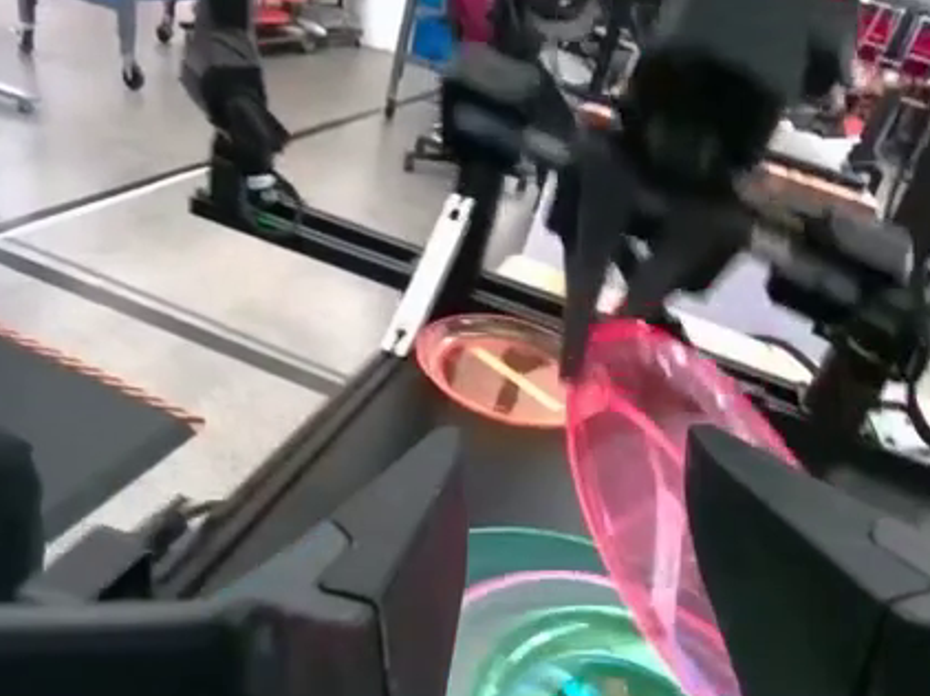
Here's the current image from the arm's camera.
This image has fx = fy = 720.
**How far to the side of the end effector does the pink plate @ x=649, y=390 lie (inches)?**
Right by 1.4 inches.

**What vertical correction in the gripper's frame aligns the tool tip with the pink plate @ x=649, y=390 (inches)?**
Down by 1.4 inches.

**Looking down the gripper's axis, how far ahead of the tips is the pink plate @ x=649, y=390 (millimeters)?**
115 millimeters.

